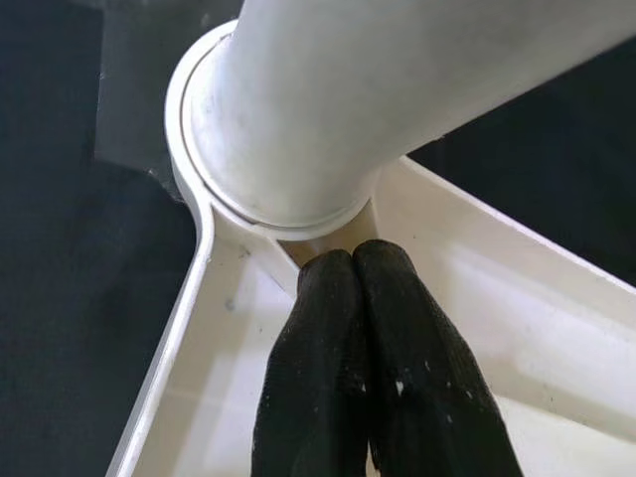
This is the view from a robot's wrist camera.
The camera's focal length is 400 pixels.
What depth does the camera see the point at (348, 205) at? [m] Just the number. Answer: 0.093
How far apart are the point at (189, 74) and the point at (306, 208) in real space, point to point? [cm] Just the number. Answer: 4.0
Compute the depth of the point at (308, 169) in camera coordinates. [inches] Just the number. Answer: 3.0
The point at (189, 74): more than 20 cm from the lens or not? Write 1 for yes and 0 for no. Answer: 0
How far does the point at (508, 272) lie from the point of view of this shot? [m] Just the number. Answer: 0.193
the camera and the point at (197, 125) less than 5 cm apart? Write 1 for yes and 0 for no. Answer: 0
